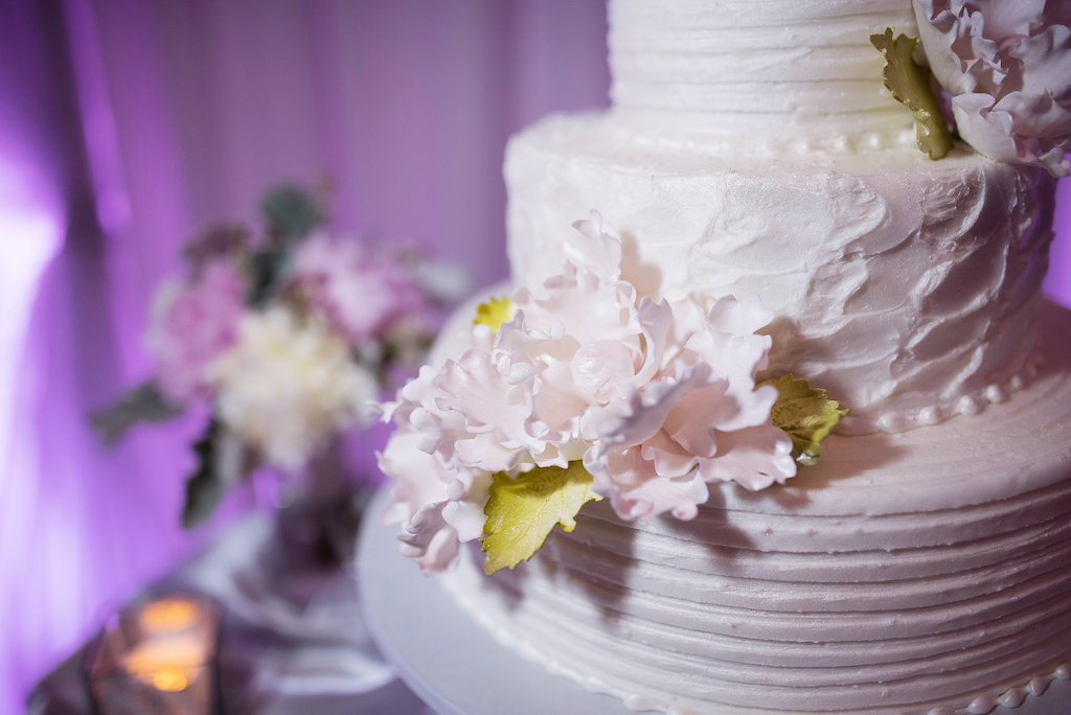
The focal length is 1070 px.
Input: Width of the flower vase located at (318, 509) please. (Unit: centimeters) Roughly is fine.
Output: ~8cm.
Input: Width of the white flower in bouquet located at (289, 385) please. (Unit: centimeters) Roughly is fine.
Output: ~10cm.
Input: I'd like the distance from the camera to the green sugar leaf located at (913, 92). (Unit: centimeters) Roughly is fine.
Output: ~49cm.
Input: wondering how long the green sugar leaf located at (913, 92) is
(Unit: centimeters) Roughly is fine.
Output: ~6cm.
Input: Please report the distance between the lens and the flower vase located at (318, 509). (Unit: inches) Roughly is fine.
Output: ~32in.
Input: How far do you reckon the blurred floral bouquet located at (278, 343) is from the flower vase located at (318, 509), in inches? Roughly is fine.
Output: ~6in.
